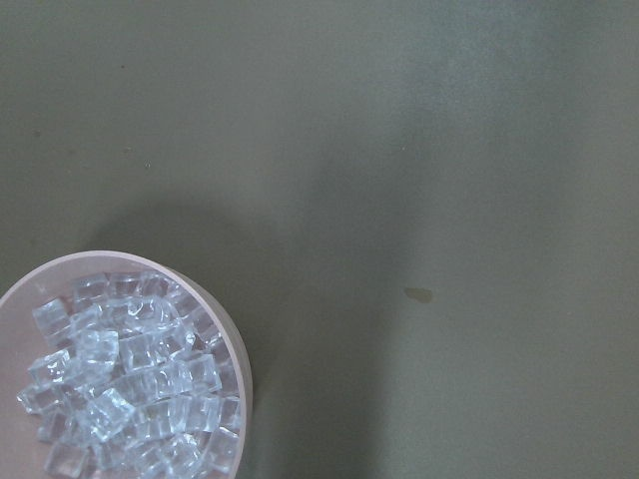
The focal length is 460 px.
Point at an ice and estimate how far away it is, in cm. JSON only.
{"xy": [65, 461], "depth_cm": 34.4}
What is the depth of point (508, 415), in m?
0.35
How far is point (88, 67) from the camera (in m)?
0.42
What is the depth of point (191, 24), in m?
0.40
